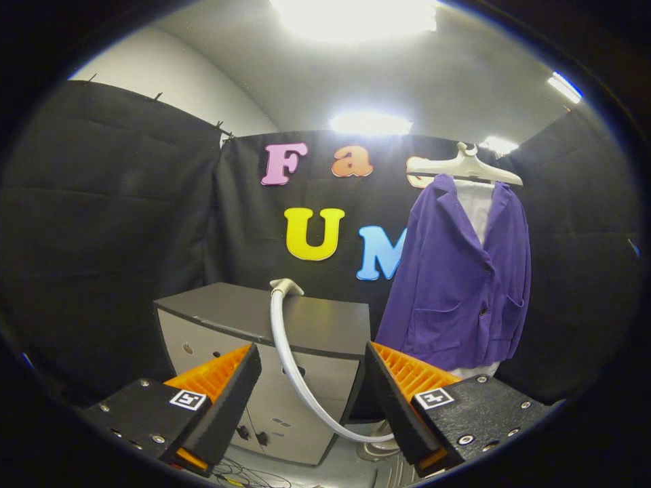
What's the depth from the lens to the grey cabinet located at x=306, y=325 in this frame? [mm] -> 456 mm
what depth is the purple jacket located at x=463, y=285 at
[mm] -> 480 mm
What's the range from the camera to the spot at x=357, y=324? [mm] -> 476 mm
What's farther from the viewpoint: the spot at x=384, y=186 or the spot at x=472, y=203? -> the spot at x=384, y=186
